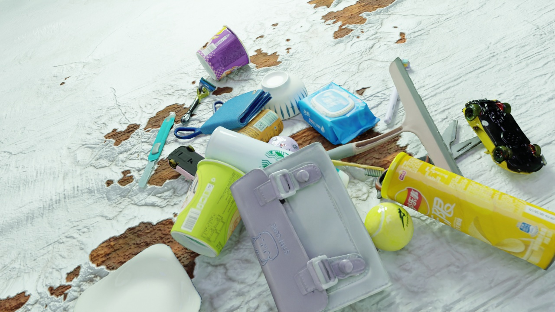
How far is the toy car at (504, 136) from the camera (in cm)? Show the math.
Edge pixels: (476, 100), (529, 173)
True size across the view ~ 14.1 cm
Size in the image = sqrt((529 - 476)**2 + (173 - 100)**2) = 90 px
Focal length ~ 400 px
Distance from the camera = focal length * true size / size in the image = 400 * 14.1 / 90 = 62.7 cm
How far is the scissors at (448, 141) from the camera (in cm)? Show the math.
Edge pixels: (377, 198), (475, 136)
True size across the view ~ 18.3 cm
Size in the image = sqrt((475 - 377)**2 + (198 - 136)**2) = 116 px
Distance from the camera = focal length * true size / size in the image = 400 * 18.3 / 116 = 63.1 cm
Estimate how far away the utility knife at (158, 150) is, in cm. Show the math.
Edge pixels: (172, 112), (140, 187)
True size across the view ~ 17.3 cm
Size in the image = sqrt((172 - 140)**2 + (187 - 112)**2) = 82 px
Distance from the camera = focal length * true size / size in the image = 400 * 17.3 / 82 = 84.4 cm
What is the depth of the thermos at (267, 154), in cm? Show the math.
Edge pixels: (210, 136), (347, 184)
True size across the view ~ 22.9 cm
Size in the image = sqrt((347 - 210)**2 + (184 - 136)**2) = 145 px
Distance from the camera = focal length * true size / size in the image = 400 * 22.9 / 145 = 63.2 cm
